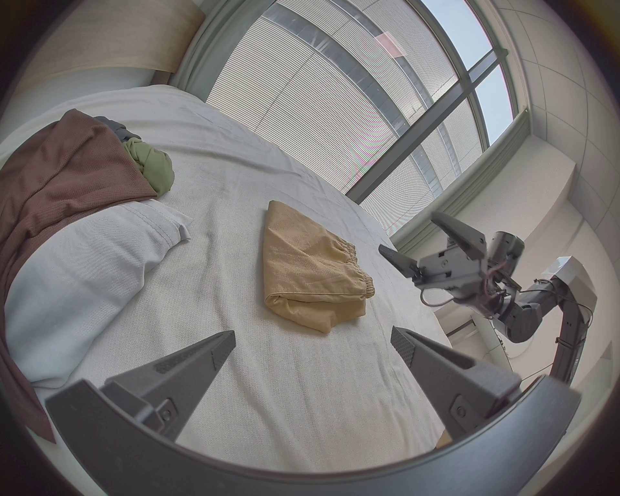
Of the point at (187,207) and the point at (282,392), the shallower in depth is the point at (282,392).
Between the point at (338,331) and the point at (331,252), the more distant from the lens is the point at (331,252).
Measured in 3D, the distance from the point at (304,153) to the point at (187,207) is 109.8 cm.
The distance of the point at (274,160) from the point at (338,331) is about 68.5 cm.
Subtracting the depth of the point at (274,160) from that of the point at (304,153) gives 45.1 cm.
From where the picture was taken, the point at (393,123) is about 105.1 cm away.
